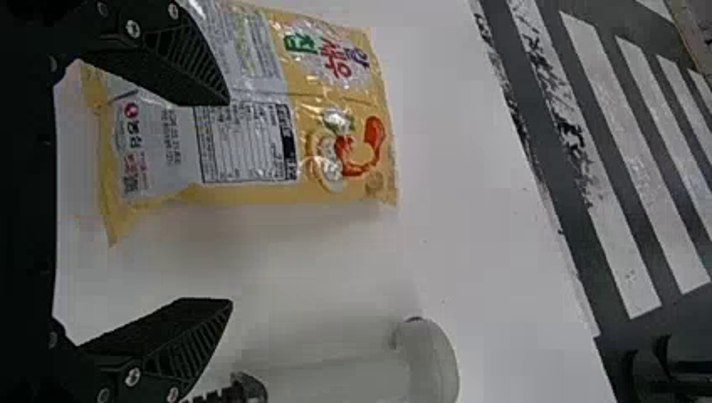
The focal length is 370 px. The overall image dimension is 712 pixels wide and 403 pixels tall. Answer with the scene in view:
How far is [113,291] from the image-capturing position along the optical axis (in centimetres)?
22.5

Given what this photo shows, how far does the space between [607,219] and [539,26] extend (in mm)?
1441

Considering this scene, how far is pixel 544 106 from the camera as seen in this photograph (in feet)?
7.24

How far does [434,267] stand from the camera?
0.36 meters

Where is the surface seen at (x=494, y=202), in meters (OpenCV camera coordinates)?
(0.162, 0.003, 0.445)

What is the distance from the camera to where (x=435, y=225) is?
0.38 metres

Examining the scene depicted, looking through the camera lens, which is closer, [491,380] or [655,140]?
[491,380]

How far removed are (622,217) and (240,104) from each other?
8.559ft

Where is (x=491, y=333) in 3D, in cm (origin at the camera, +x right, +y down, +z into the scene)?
(13.2, 13.6, 37.0)

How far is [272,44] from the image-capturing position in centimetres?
27.9

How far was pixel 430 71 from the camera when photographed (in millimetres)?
473

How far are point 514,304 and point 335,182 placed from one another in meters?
0.26

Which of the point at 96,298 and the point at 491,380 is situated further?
the point at 491,380

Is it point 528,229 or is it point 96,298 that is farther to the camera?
point 528,229

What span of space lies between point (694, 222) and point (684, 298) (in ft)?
2.84

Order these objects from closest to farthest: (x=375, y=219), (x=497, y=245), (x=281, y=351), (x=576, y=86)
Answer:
(x=281, y=351), (x=375, y=219), (x=497, y=245), (x=576, y=86)

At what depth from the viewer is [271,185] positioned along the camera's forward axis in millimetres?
250

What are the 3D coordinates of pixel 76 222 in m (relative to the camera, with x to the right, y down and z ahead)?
(-0.180, 0.014, 0.228)

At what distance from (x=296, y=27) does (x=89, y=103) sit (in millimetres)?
161

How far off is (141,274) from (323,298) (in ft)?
0.42

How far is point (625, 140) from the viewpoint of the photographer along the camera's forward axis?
266.8 centimetres

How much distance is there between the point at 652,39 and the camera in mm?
4026

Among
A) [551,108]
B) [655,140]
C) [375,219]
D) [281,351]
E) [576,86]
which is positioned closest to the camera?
[281,351]
